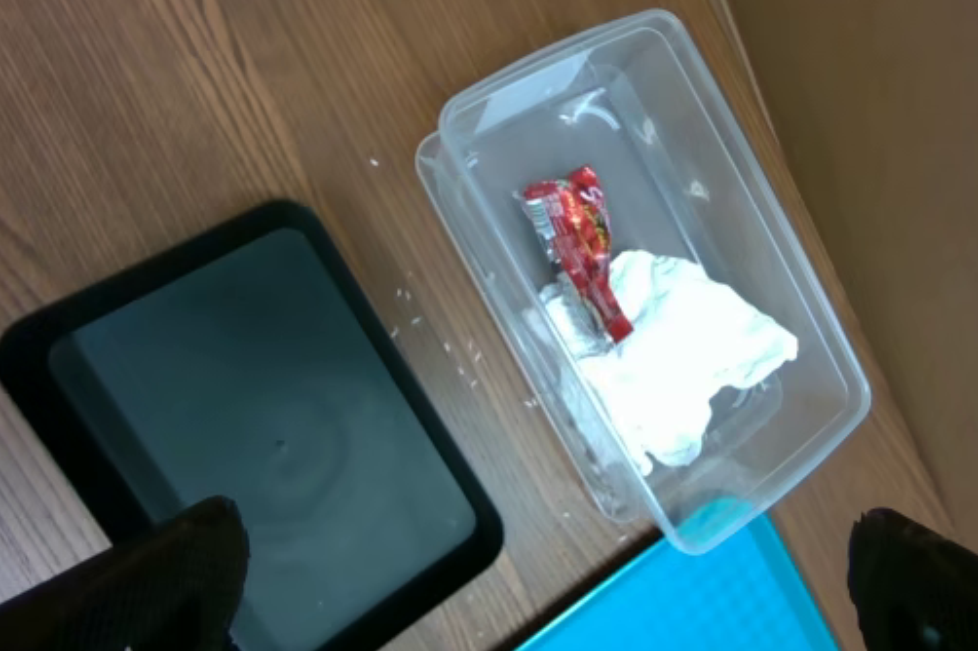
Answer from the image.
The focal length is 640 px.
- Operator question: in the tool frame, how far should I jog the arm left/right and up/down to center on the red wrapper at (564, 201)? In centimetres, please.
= right 0.8, then down 6.4
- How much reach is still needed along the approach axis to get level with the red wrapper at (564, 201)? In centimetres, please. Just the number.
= 38.7
